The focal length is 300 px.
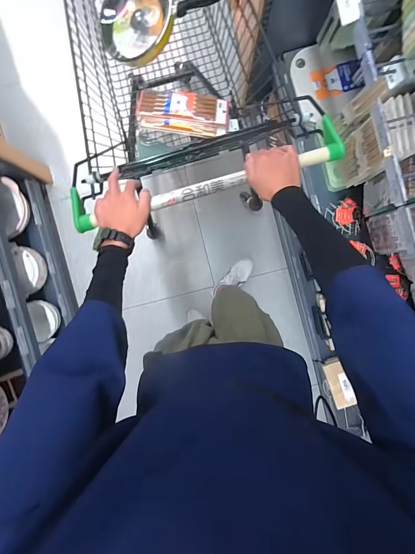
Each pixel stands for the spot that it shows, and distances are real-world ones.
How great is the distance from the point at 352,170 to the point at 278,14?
0.610 meters

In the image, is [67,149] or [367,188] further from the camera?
[67,149]

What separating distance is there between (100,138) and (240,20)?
0.478 metres

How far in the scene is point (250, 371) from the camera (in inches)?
23.40

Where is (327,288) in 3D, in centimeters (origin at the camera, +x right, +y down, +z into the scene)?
(16.5, 1.6, 41.5)

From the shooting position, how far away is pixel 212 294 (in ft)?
4.984

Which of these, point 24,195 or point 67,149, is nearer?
point 24,195

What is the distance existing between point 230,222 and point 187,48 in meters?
0.738

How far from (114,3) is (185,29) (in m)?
0.246

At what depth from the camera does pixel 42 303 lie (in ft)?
4.465

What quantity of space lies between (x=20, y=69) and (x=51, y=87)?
6.90 inches

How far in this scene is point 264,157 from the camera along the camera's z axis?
55.0 centimetres

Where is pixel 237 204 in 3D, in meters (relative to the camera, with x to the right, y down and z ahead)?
(0.153, -0.364, 1.523)

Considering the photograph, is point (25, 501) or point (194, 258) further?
point (194, 258)

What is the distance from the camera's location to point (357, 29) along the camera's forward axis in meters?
0.626

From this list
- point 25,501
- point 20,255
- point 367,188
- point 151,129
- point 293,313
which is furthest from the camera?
point 293,313

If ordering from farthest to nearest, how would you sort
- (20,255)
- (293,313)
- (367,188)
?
(293,313), (20,255), (367,188)

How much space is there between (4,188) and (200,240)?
36.13 inches

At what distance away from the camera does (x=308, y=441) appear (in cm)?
34.1

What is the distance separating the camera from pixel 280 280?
153.4 centimetres

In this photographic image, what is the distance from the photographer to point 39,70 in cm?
153.7

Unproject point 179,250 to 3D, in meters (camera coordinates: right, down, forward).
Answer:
(-0.148, -0.137, 1.587)

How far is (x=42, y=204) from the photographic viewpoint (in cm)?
147.3
